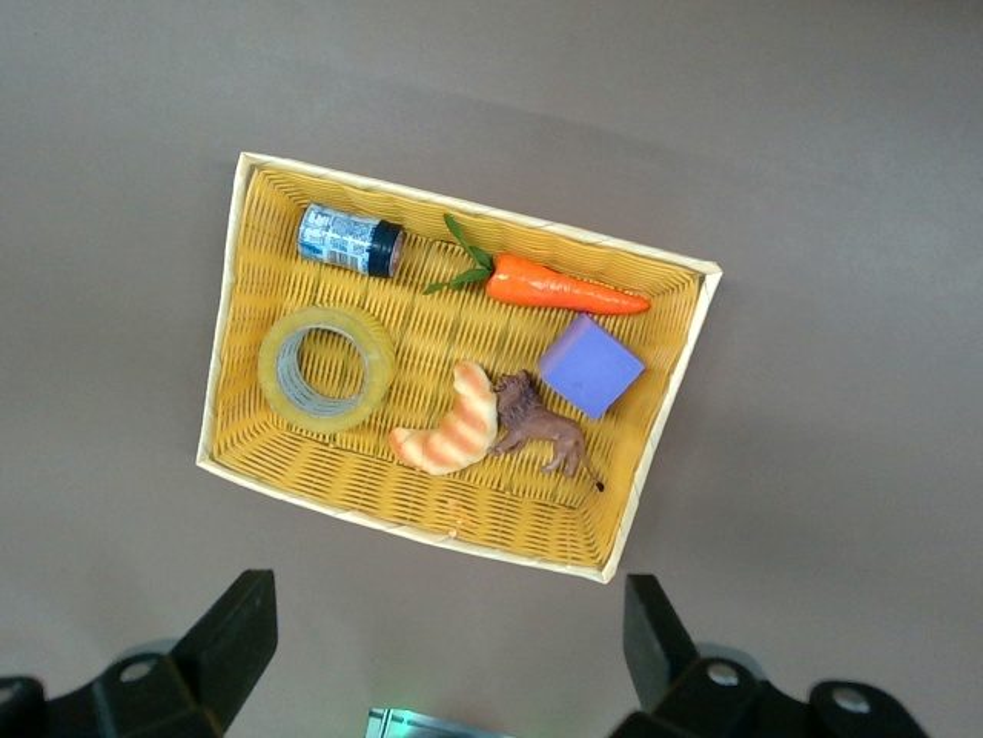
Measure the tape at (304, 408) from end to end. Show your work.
Physical size: about 11.7 cm
Edge pixels: (258, 369), (393, 369)
Size in pixels = 393 - 258 = 135 px
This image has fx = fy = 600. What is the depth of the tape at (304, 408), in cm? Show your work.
Distance from the camera = focal length * physical size / size in pixels = 600 * 11.7 / 135 = 52.0 cm
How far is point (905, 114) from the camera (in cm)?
49.4
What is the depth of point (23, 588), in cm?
64.1
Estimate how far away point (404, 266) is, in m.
0.540
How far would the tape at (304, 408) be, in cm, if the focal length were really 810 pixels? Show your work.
Distance from the camera = focal length * physical size / size in pixels = 810 * 11.7 / 135 = 70.2 cm
